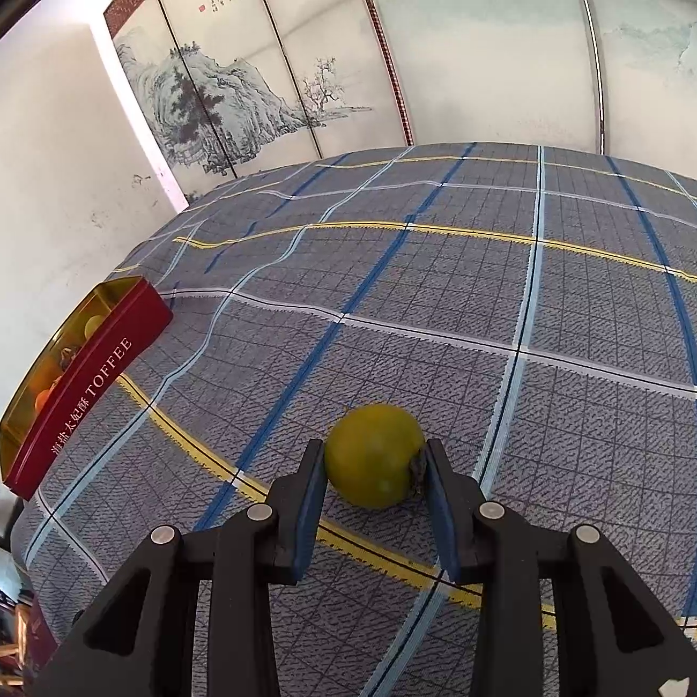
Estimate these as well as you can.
For my lab report, what is the width of the green fruit seen at (370, 449)? I need it in centimeters. Reply in plain English.
3.0 cm, roughly.
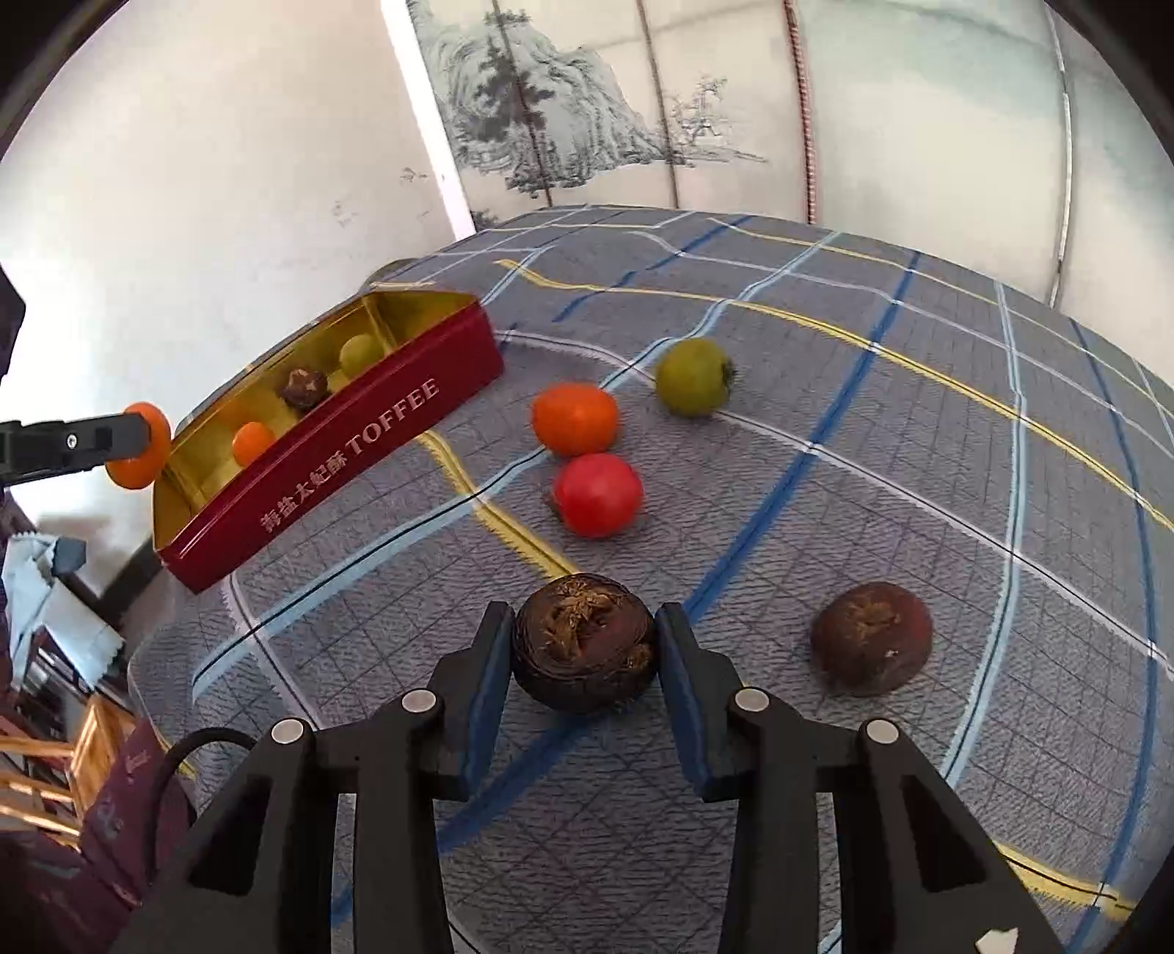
For my lab report, what is the width of the red fruit seen at (596, 488)? I need it in centimeters. Reply in plain English.
3.0 cm, roughly.
